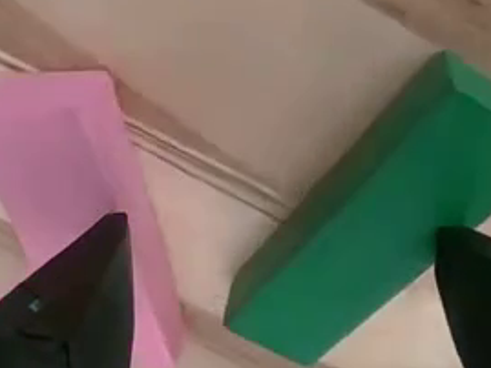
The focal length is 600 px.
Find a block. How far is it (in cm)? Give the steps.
Pixel: (387, 206)
Opposite edges: (330, 168), (428, 266)
Size in pixels = √((428 - 330)² + (266 - 168)²) = 139 px
Actual size ≈ 2.5 cm
Depth = focal length × actual size / size in pixels = 600 × 2.5 / 139 = 10.8 cm
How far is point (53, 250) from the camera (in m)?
0.12
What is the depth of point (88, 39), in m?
0.11
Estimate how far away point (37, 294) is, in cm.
7.4
